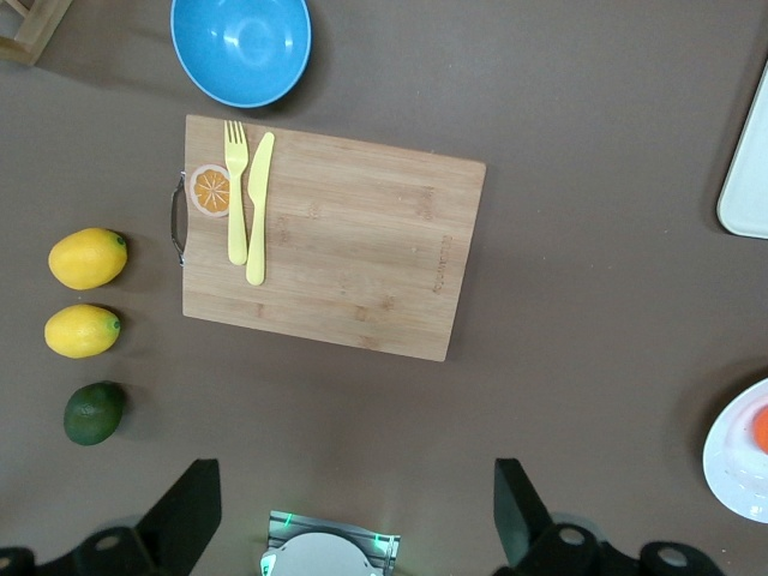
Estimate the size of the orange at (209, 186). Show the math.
Physical size ~ 5.6 cm
Endpoints: (209, 165), (209, 215)
Size in the image = 215 - 165 = 50 px
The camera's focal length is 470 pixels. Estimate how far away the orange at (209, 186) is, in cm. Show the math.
Depth = focal length * physical size / size in the image = 470 * 5.6 / 50 = 52.6 cm
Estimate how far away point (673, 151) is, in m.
0.49
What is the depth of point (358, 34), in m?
0.47
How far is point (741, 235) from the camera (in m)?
0.51
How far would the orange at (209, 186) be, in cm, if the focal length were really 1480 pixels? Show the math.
Depth = focal length * physical size / size in the image = 1480 * 5.6 / 50 = 165.8 cm
